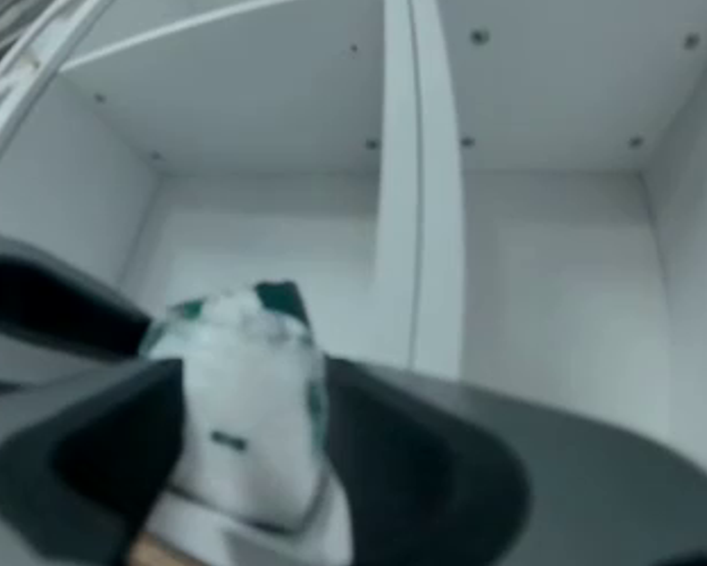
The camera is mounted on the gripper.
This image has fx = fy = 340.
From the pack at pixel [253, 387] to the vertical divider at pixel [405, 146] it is 11.6 centimetres.
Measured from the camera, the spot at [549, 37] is 21.6 centimetres away.
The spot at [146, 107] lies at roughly 31.0 centimetres from the camera.
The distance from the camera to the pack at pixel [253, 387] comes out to 12.7 centimetres.
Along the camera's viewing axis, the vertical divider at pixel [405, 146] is 14.4 centimetres out.
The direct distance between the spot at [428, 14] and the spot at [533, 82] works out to 14.6 centimetres.
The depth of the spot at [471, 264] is 36.8 centimetres.
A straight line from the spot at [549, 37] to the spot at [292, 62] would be 21.0 centimetres long.
